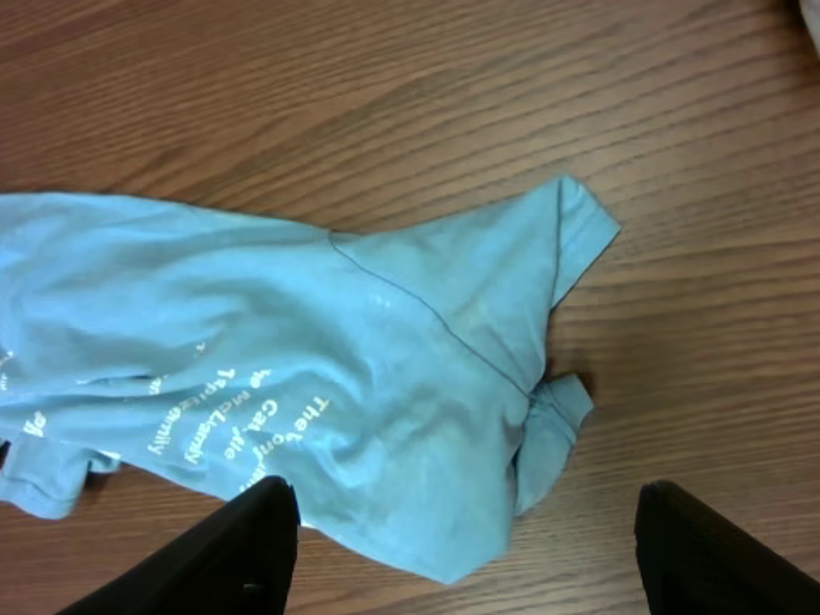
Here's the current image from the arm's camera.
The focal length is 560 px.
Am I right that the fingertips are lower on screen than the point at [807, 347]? Yes
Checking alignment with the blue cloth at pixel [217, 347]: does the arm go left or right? Left
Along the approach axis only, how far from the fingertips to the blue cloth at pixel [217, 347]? ~19.0 cm
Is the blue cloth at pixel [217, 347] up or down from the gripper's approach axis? Down
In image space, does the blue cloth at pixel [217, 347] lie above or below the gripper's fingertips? Above
